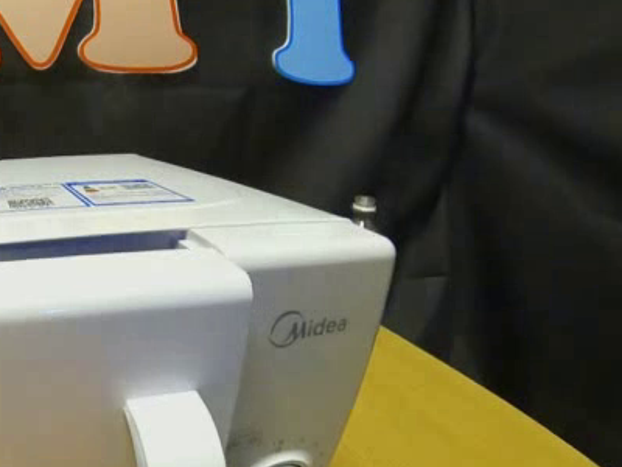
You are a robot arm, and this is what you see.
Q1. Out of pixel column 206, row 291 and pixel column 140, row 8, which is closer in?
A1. pixel column 206, row 291

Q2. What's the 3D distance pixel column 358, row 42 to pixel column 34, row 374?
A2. 74.3 centimetres

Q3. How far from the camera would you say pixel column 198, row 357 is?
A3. 12.1 centimetres

